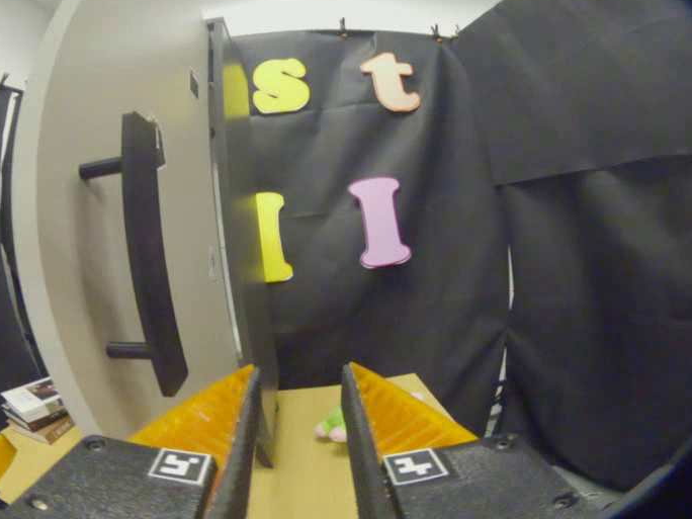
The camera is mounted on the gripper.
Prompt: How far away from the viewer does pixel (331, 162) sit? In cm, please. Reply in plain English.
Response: Somewhere near 100.0 centimeters.

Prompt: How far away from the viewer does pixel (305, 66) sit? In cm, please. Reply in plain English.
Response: Somewhere near 96.6 centimeters.

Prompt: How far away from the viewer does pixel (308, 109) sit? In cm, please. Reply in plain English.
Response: Somewhere near 98.4 centimeters.

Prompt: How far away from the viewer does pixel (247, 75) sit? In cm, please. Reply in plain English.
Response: Somewhere near 94.8 centimeters.

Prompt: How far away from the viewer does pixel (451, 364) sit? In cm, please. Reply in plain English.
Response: Somewhere near 108.5 centimeters.

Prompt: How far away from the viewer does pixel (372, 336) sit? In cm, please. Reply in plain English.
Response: Somewhere near 104.9 centimeters.

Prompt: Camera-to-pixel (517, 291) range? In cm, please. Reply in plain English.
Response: Estimated at 101.9 centimeters.

